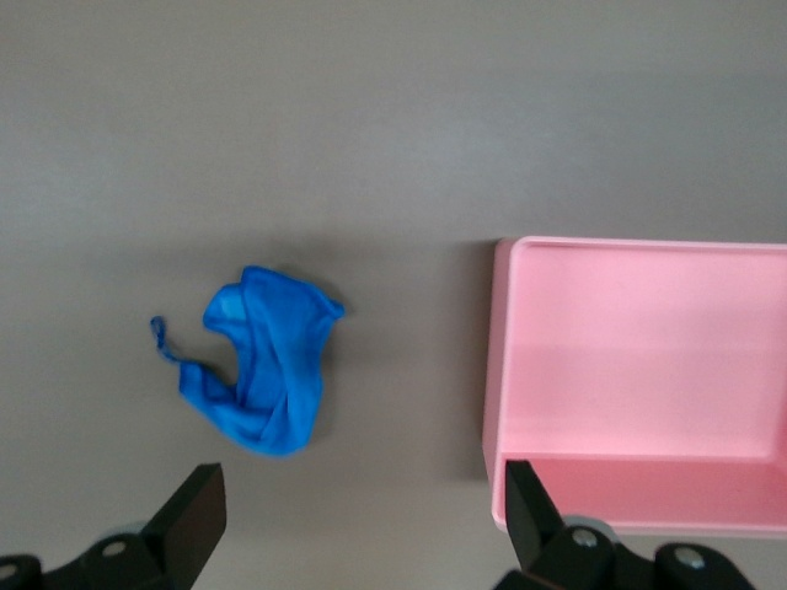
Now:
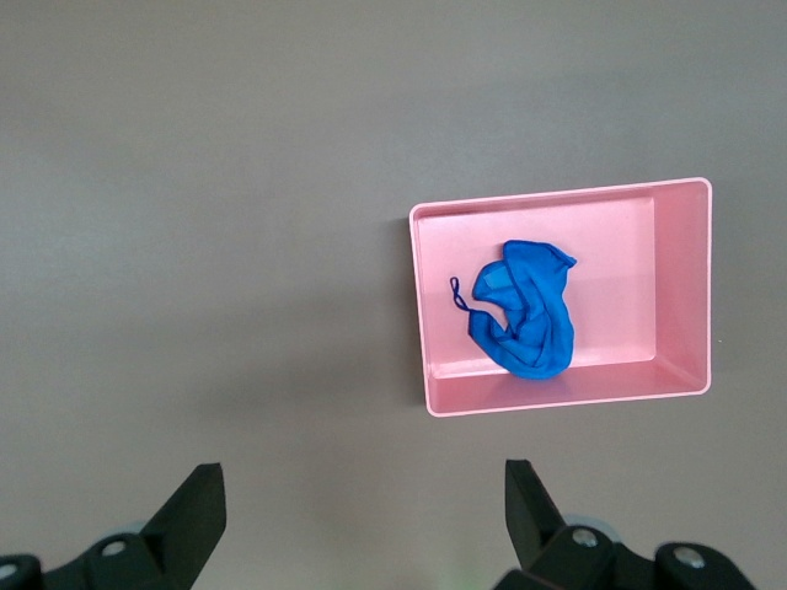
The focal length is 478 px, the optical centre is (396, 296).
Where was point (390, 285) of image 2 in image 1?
[448, 328]
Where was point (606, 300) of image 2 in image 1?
[724, 380]
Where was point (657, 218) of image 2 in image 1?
out of view
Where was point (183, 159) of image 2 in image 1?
[185, 120]
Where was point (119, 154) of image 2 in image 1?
[93, 100]
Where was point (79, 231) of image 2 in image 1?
[24, 202]
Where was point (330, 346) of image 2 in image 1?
[357, 397]
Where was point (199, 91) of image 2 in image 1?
[218, 26]
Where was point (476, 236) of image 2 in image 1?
[573, 278]
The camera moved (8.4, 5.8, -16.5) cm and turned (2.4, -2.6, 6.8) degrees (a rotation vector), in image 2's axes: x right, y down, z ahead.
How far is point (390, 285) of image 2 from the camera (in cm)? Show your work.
Match in image 1: (448, 328)
Lens distortion: small
With the camera's turn undone = (448, 328) rotated by (-2.4, 2.6, -6.8) degrees = (475, 341)
Parallax in x = 475 - 390 = 85 px
Pixels from centre = 475 - 396 = 79 px
Depth = (focal length × move right - pixels from centre × move ahead) / parallax = (478 × 8.4 - 79 × (-16.5)) / 85 = (4015.2 - (-1303.5)) / 85 = 5318.7 / 85 = 62.6 cm
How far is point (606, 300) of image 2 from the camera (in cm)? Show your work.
Match in image 1: (724, 380)
Lens distortion: small
With the camera's turn undone = (724, 380) rotated by (-2.4, 2.6, -6.8) degrees = (769, 361)
Parallax in x = 769 - 606 = 163 px
Pixels from centre = 769 - 396 = 373 px
Depth = (focal length × move right - pixels from centre × move ahead) / parallax = (478 × 8.4 - 373 × (-16.5)) / 163 = (4015.2 - (-6154.5)) / 163 = 10169.7 / 163 = 62.4 cm
